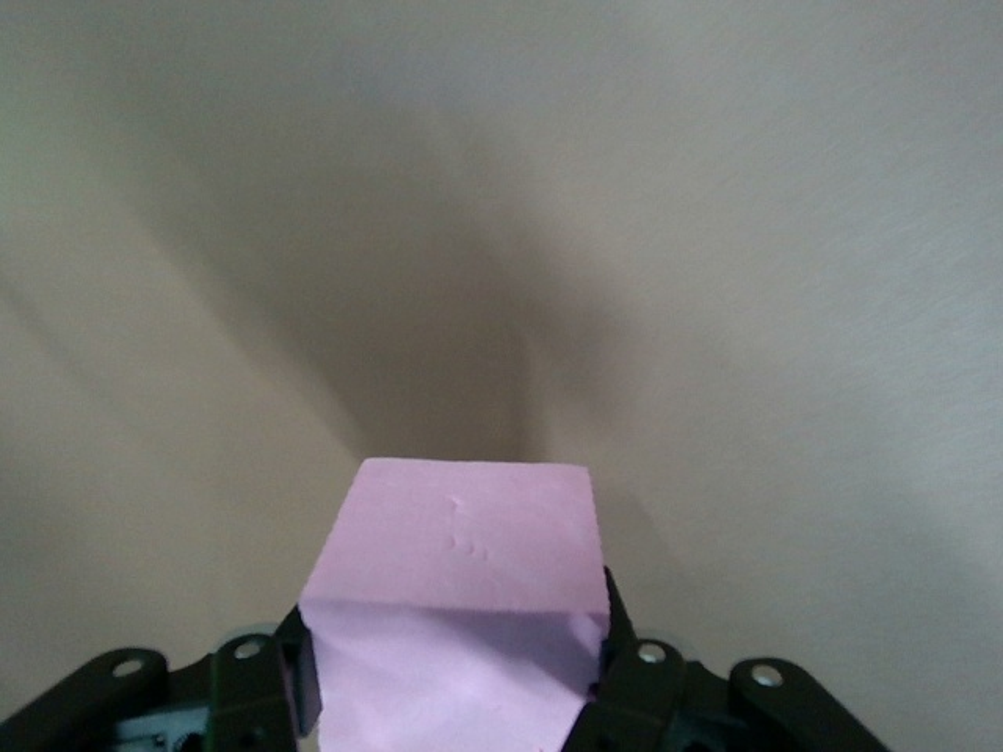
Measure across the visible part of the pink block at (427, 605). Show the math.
Real size ≈ 6.3 cm
Edge pixels: (301, 605), (607, 605)
Size in pixels = 607 - 301 = 306 px
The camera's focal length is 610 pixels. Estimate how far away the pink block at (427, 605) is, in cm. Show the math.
Distance = focal length × real size / size in pixels = 610 × 6.3 / 306 = 12.6 cm
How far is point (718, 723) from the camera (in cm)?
10.3
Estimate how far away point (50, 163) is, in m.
0.234
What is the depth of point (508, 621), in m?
0.123
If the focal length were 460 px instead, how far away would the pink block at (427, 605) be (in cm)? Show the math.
Distance = focal length × real size / size in pixels = 460 × 6.3 / 306 = 9.5 cm
